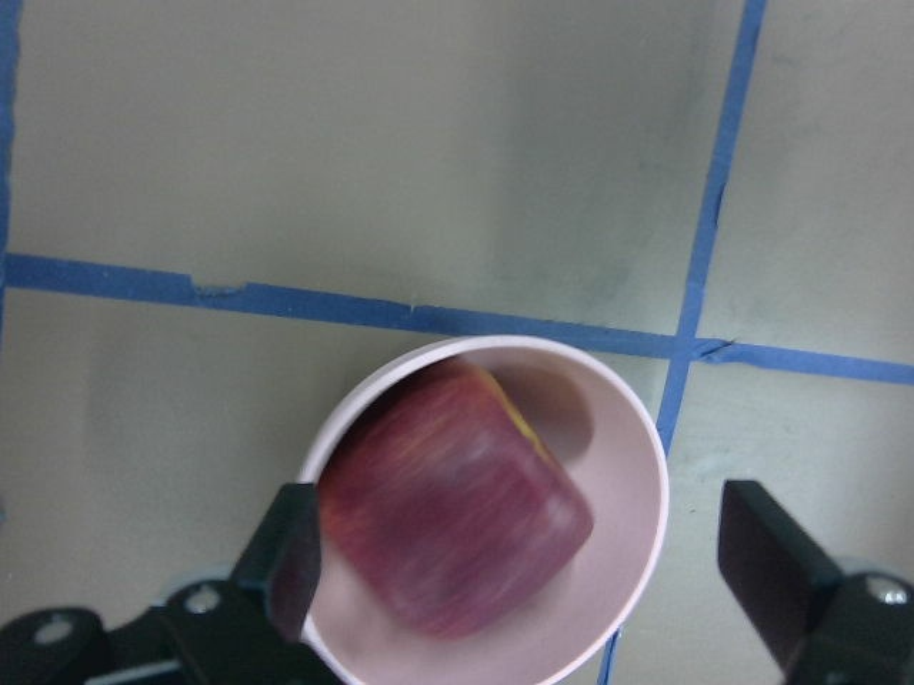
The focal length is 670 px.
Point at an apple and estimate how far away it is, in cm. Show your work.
Location: (452, 510)
Endpoints: (371, 407), (523, 600)
Span in pixels = sqrt((523 - 371)^2 + (600 - 407)^2) = 246 px
Physical span ≈ 7.9 cm
Distance from the camera = focal length * physical span / span in pixels = 670 * 7.9 / 246 = 21.5 cm
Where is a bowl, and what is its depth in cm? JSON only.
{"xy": [594, 424], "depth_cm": 23.2}
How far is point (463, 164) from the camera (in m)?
0.232
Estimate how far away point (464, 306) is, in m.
0.243
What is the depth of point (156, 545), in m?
0.222
